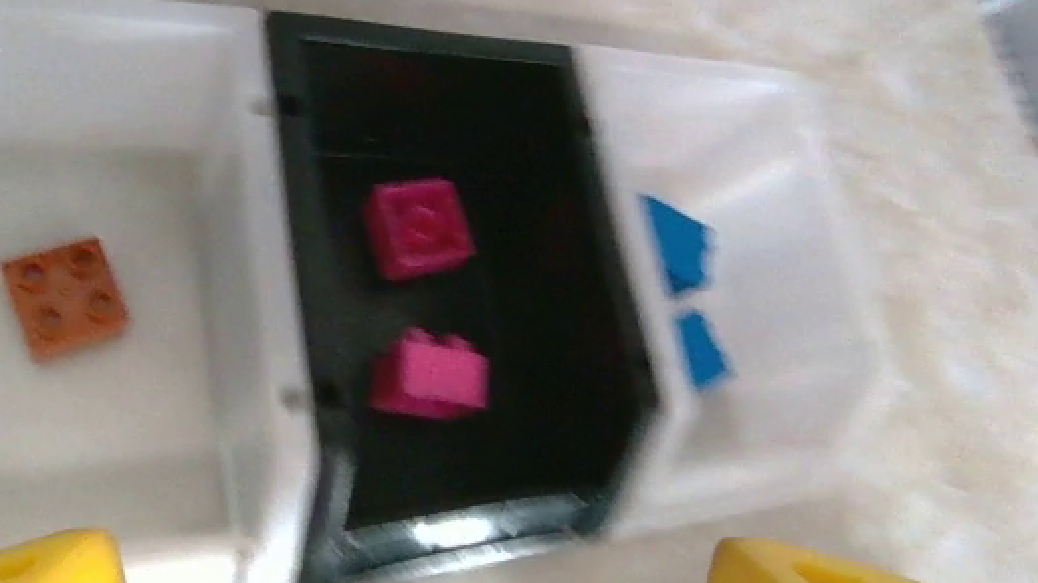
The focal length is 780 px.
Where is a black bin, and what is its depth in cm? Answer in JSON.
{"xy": [551, 302], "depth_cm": 29.7}
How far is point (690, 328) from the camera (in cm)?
33.3
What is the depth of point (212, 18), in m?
0.238
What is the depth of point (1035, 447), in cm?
45.7
